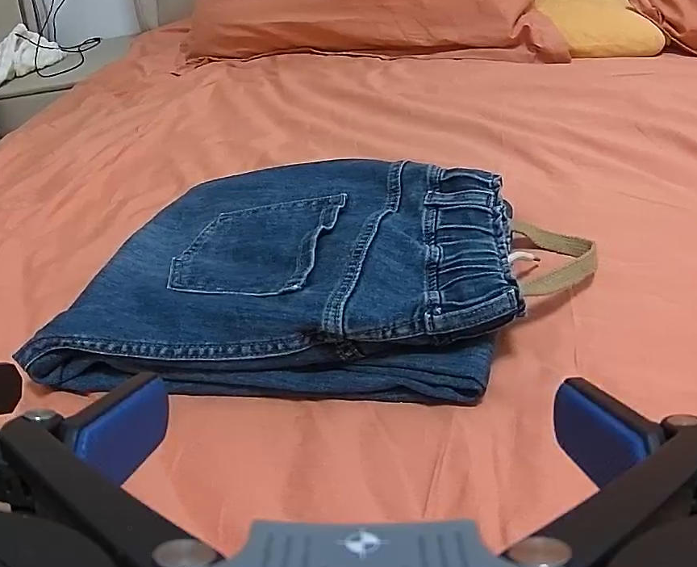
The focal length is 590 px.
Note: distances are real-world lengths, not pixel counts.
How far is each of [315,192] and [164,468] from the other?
277 mm

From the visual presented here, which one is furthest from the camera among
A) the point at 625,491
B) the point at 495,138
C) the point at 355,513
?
the point at 495,138

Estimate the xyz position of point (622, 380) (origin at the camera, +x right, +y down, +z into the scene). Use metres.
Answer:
(0.185, 0.068, 0.381)

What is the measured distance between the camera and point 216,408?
0.41 meters

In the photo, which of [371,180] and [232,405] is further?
[371,180]

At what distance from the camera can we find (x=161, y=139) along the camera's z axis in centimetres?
80.6

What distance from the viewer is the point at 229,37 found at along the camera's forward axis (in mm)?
1047

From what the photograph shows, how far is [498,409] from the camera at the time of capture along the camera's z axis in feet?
1.26

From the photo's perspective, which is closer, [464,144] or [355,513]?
[355,513]

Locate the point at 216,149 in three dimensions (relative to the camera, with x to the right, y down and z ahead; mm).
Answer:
(-169, -170, 755)

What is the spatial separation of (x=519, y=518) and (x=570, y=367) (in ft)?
0.42

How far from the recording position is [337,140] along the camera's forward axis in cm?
72.6

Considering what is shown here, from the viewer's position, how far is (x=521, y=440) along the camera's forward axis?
35.9 cm

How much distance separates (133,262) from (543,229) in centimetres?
36.4

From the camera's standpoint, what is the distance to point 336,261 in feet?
1.45

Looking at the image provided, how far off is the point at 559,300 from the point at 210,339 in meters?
0.26

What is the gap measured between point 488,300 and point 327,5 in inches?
29.90

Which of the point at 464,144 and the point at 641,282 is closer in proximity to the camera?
the point at 641,282

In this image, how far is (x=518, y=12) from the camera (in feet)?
2.88

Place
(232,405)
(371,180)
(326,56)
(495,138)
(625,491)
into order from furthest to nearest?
(326,56) → (495,138) → (371,180) → (232,405) → (625,491)

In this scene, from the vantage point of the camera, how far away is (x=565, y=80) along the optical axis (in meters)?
0.77

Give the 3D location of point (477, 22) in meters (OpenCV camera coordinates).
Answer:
(0.203, -0.411, 0.886)

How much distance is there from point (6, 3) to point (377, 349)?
1.79m
